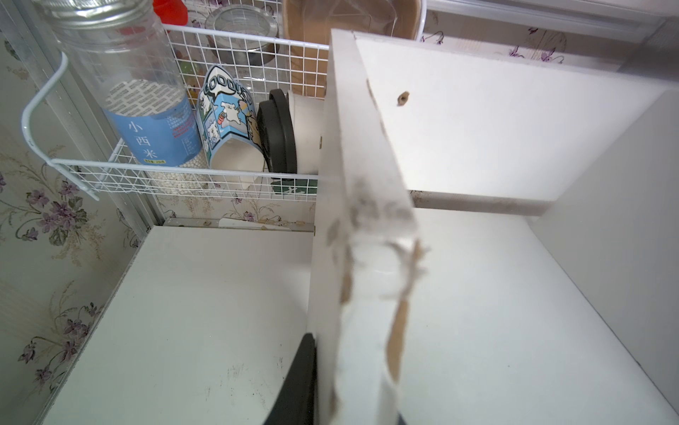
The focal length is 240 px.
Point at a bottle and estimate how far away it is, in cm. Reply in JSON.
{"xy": [111, 37], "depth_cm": 14.0}
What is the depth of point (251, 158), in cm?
22.0
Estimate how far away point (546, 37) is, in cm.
34.2
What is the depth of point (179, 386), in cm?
30.2
